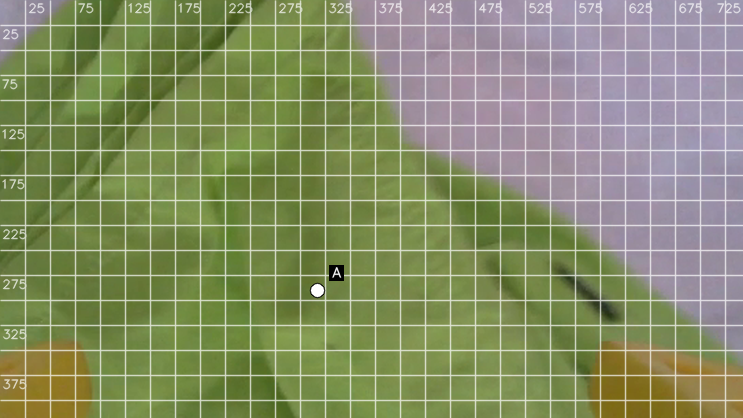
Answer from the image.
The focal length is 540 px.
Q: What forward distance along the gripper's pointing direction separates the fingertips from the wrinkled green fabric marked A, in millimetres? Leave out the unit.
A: 71
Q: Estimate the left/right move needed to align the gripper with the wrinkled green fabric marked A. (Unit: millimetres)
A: left: 6
